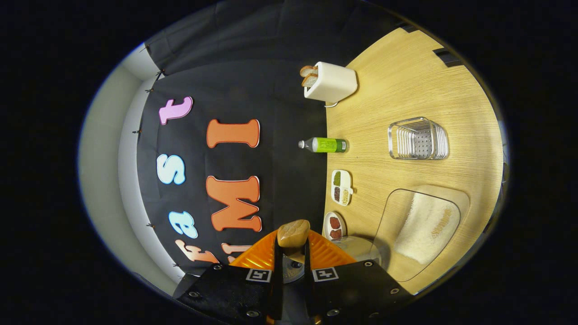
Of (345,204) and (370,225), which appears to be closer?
(370,225)

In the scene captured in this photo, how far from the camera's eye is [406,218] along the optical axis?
26.2 centimetres

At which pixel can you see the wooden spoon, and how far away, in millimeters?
(293, 234), 105 millimeters

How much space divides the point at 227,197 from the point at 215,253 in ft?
1.79

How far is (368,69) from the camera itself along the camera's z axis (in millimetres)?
341

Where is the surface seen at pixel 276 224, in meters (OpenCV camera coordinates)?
(-0.092, 0.401, 0.810)

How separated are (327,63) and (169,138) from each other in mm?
927

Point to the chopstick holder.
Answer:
[419, 139]

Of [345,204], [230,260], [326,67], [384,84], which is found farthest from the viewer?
[230,260]

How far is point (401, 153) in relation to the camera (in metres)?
0.28

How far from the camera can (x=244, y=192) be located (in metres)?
0.75

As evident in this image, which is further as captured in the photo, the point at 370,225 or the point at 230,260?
the point at 230,260

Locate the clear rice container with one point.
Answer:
(422, 228)

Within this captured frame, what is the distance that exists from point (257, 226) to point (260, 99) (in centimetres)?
84.3

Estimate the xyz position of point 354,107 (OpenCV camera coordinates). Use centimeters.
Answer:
(25.0, -26.5, 49.4)

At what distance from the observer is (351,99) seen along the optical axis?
49.7 centimetres

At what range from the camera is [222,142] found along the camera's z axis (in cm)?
71.1

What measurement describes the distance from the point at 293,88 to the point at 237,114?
37.4 cm

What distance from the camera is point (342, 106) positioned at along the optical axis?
1.904ft

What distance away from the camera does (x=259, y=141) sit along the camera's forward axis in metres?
0.75
